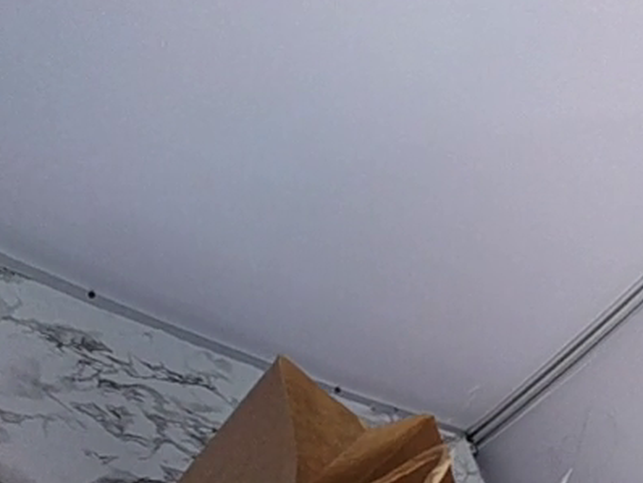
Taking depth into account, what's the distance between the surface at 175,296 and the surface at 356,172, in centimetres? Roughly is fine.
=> Approximately 29 centimetres.
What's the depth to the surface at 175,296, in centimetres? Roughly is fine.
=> 71 centimetres.
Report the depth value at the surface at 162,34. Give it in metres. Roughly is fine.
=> Around 0.53 metres.
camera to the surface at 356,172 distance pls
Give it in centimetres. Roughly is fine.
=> Estimated at 66 centimetres.
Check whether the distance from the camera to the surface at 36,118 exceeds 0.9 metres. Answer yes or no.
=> No.
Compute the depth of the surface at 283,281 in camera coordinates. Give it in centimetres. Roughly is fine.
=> It's 73 centimetres away.
